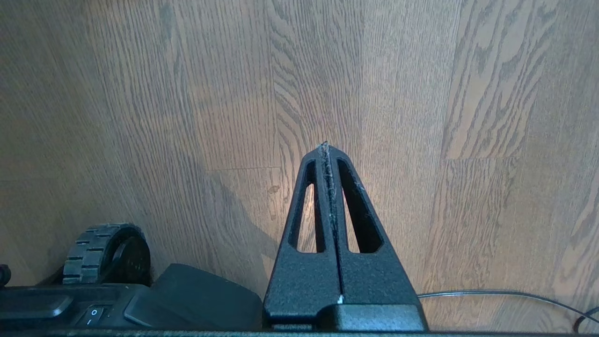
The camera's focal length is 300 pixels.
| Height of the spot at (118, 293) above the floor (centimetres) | 17.8 |
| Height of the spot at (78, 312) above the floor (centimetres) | 19.8 |
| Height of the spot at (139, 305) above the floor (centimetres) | 19.0 |
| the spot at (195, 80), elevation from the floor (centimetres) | 0.0 |
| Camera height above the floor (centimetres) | 43.9 |
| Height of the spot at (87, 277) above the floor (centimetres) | 12.6 |
